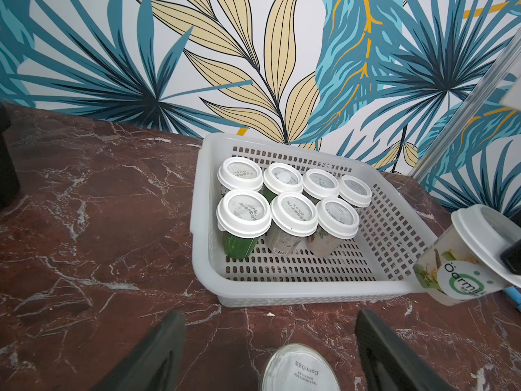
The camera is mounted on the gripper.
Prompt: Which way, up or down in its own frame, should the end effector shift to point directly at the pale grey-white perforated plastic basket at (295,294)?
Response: Down.

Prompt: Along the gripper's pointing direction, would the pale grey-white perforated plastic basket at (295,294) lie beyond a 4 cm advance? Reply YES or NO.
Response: YES.

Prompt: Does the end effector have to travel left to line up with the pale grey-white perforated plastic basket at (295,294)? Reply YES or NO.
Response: NO.

